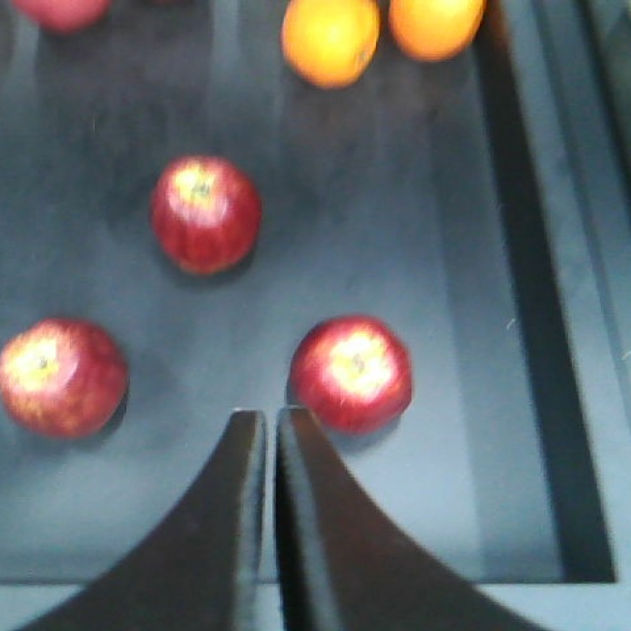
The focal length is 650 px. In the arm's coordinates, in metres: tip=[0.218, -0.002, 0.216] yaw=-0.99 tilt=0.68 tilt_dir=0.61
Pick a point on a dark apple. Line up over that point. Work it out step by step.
Dark apple: pixel (63, 371)
Where the gripper would land: (273, 487)
Error right in the picture ≈ -0.120 m
Error up in the picture ≈ 0.060 m
Picture right, in the arm's axes = (cos(yaw), sin(yaw)) = (cos(-0.99), sin(-0.99)) = (0.549, -0.836)
Picture up, in the arm's axes = (-sin(yaw), cos(yaw)) = (0.836, 0.549)
Move = error right · picture right + error up · picture up = -0.120 · (0.549, -0.836) + 0.060 · (0.836, 0.549) = (-0.016, 0.133) m
New position = tip + move = (0.218, -0.002) + (-0.016, 0.133) = (0.202, 0.131) m
Distance to move = √((-0.016)² + 0.133²) = 0.134 m
Lined up already (within 0.02 m)? 0.134 ≥ 0.02, so no
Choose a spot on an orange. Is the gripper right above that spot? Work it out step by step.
Orange: pixel (329, 36)
Where the gripper would land: (273, 487)
Error right in the picture ≈ 0.035 m
Error up in the picture ≈ 0.319 m
Picture right, in the arm's axes = (cos(yaw), sin(yaw)) = (cos(-0.99), sin(-0.99)) = (0.549, -0.836)
Picture up, in the arm's axes = (-sin(yaw), cos(yaw)) = (0.836, 0.549)
Move = error right · picture right + error up · picture up = 0.035 · (0.549, -0.836) + 0.319 · (0.836, 0.549) = (0.286, 0.146) m
New position = tip + move = (0.218, -0.002) + (0.286, 0.146) = (0.504, 0.144) m
Distance to move = √(0.286² + 0.146²) = 0.321 m
Lined up (within 0.02 m)? 0.321 ≥ 0.02, so no
